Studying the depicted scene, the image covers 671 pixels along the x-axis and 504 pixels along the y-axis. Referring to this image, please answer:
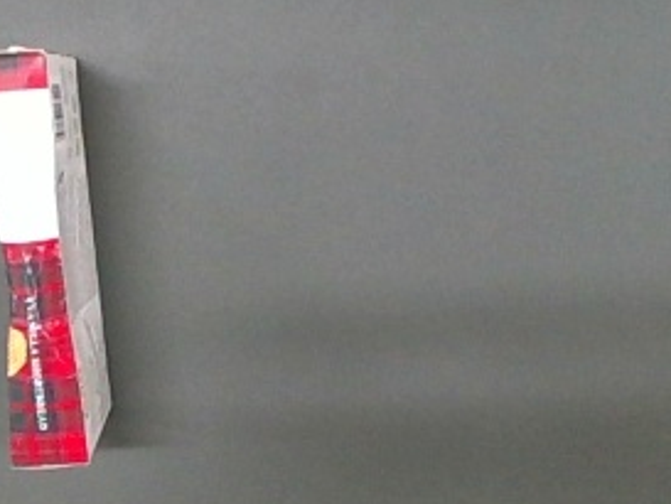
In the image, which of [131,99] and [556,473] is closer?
[131,99]

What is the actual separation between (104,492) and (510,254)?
27.2 cm

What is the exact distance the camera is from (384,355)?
0.553m

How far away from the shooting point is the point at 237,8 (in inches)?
19.90

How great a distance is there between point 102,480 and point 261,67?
0.845 ft

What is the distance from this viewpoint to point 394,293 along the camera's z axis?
1.792ft

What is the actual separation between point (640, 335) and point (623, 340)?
1.0cm

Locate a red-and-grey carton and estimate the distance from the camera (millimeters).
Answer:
(40, 259), 466 millimeters

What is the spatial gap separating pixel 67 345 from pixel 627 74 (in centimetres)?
33.2

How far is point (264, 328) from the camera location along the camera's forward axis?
0.542m

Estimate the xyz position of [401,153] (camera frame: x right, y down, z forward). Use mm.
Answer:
(35, -54, 531)

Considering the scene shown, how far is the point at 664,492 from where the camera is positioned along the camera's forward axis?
588 millimetres

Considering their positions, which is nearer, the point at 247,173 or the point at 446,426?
the point at 247,173

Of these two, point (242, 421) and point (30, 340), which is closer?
point (30, 340)

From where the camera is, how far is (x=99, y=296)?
1.723 ft

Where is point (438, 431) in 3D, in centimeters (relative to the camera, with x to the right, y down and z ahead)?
(5.9, 10.5, 56.6)

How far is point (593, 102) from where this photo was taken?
536mm

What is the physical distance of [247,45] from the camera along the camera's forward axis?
0.510 m
